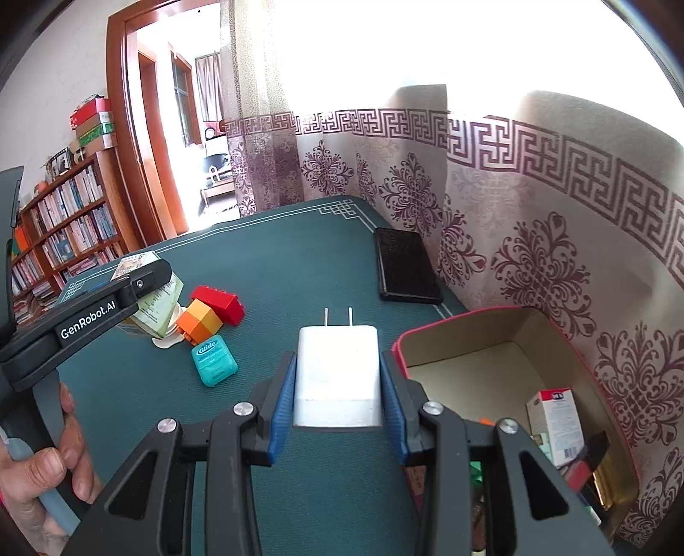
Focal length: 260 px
the spot at pixel [490, 241] observed depth ... 22.1 centimetres.
line length the spot at pixel [490, 241] to the spot at pixel [487, 228] ... 1.7 centimetres.
range to the spot at pixel [304, 277] ... 34.1 centimetres.
